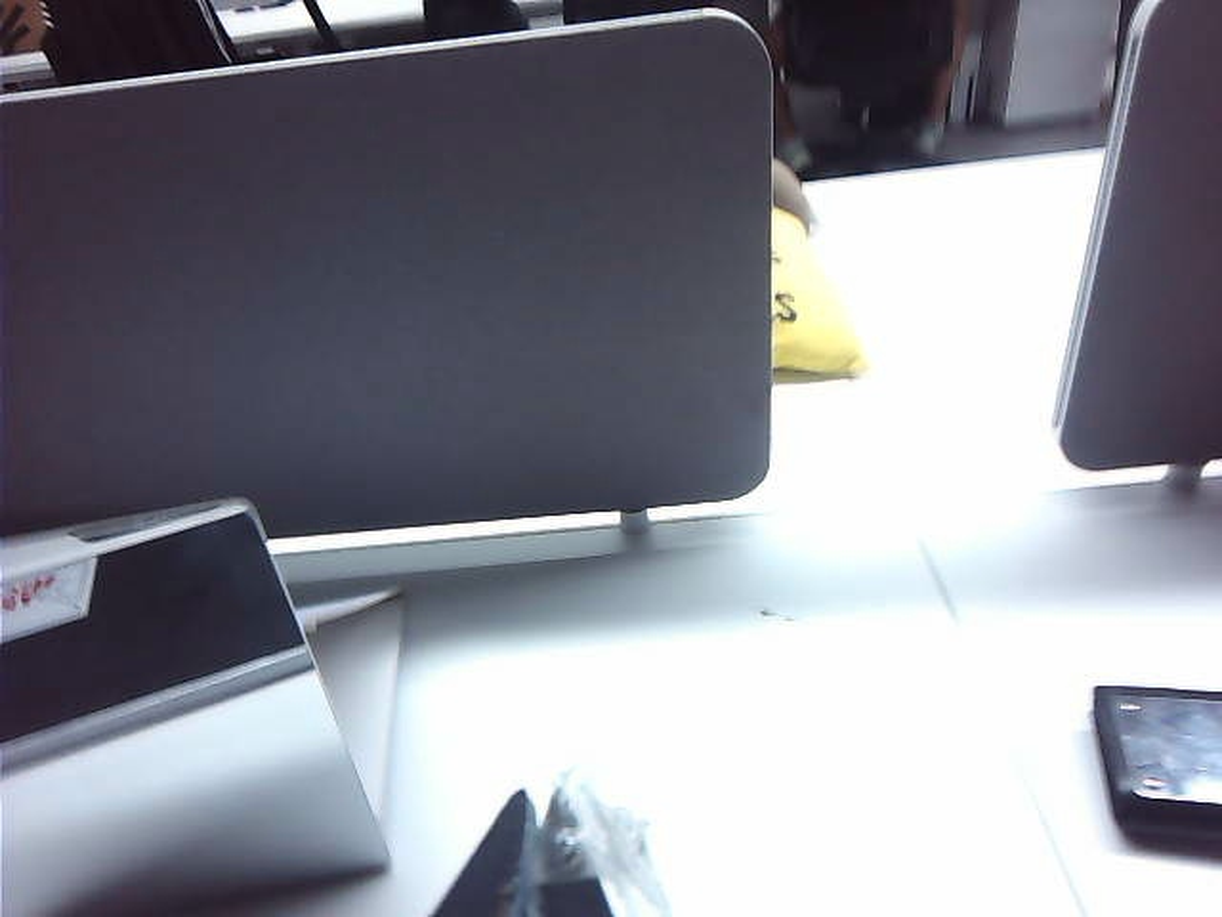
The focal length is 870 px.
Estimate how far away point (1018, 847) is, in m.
0.430
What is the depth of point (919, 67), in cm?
322.3
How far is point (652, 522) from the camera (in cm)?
66.4
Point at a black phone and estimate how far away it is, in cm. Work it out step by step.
Pixel: (1163, 759)
Edge pixels: (1157, 688), (1157, 851)
Span in pixels = 851 − 688 = 163 px
Real span ≈ 8.2 cm
Distance from the camera = focal length × real span ÷ span in pixels = 870 × 8.2 ÷ 163 = 43.8 cm
